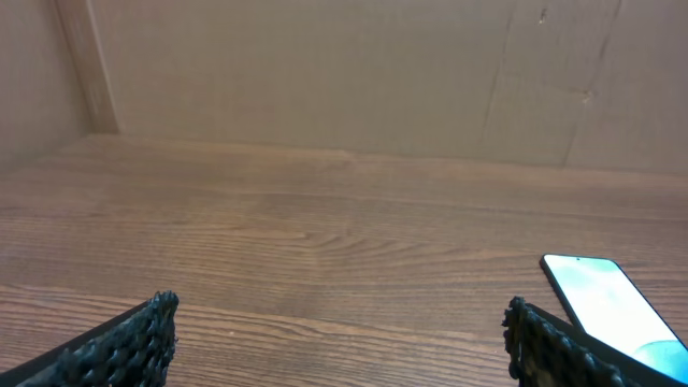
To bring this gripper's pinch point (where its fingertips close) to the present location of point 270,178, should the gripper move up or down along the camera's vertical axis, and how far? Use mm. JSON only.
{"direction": "up", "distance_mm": 57}

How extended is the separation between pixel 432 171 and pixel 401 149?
81 millimetres

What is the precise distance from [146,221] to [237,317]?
0.668ft

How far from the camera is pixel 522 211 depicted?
18.32 inches

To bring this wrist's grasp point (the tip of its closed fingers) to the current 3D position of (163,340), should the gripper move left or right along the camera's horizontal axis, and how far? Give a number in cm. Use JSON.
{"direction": "left", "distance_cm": 4.7}

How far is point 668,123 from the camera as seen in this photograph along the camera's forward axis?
0.549 metres

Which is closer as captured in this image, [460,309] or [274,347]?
[274,347]

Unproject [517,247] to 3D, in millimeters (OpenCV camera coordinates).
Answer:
(196, 61, 396)

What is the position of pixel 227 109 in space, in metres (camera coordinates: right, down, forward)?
(-0.210, -0.152, 0.624)

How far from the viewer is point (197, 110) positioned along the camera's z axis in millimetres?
632

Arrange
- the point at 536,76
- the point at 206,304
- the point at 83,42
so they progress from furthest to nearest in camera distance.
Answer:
the point at 83,42
the point at 536,76
the point at 206,304

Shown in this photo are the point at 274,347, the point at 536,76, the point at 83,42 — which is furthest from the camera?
the point at 83,42

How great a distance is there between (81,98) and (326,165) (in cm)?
48.8

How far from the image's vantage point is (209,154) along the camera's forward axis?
1.981 ft

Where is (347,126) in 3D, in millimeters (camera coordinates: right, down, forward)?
(5, -119, 612)

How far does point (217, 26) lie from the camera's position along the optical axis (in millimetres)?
559

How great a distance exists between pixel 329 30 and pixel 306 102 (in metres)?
0.121

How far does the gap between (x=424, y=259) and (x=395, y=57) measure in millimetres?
335

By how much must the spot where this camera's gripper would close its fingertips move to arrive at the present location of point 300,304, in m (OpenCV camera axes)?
(-0.040, 0.067, 0.222)

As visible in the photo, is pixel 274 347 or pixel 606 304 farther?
pixel 606 304

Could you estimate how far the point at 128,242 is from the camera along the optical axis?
0.389 metres

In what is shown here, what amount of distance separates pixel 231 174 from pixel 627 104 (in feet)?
2.059

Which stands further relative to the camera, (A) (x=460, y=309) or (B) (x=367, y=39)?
(B) (x=367, y=39)

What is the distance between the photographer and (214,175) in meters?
0.531

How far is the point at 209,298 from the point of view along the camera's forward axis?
32.1cm

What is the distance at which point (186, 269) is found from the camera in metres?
0.353

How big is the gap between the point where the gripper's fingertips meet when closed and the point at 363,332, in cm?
21.4
